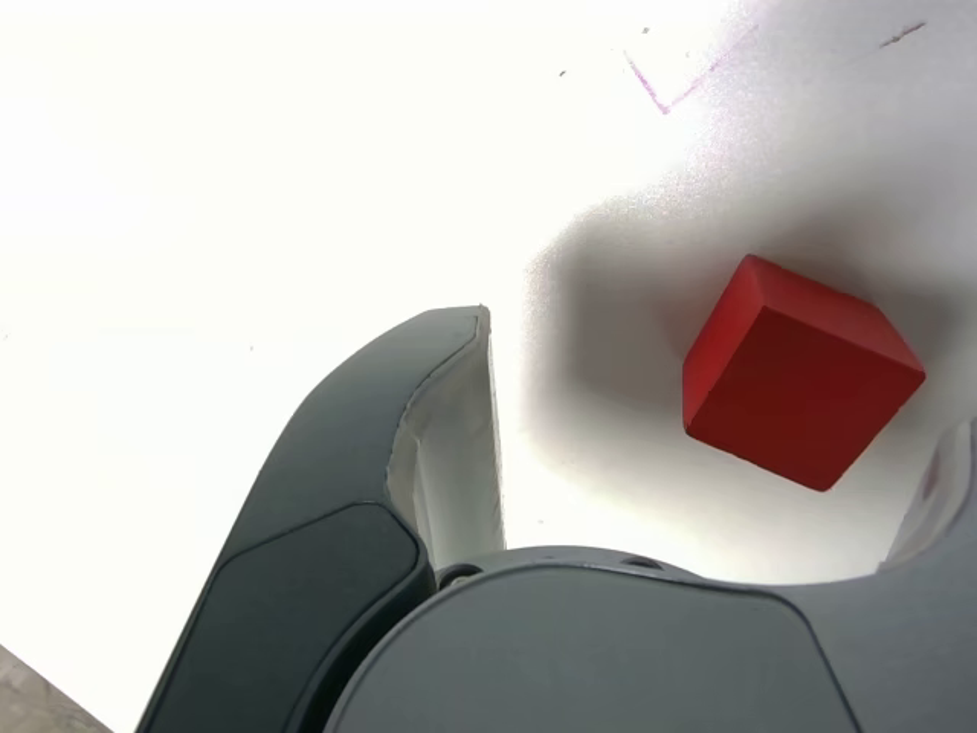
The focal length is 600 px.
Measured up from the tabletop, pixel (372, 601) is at 14 centimetres.
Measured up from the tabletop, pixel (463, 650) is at 14 centimetres.
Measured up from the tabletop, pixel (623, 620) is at 14 centimetres.
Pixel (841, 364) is 4 centimetres above the tabletop.
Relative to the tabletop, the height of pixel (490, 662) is 14 centimetres.
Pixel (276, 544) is 13 centimetres above the tabletop.
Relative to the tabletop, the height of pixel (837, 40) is 0 centimetres.
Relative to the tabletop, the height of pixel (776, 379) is 4 centimetres.
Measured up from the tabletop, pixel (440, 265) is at 0 centimetres.
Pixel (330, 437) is 11 centimetres above the tabletop.
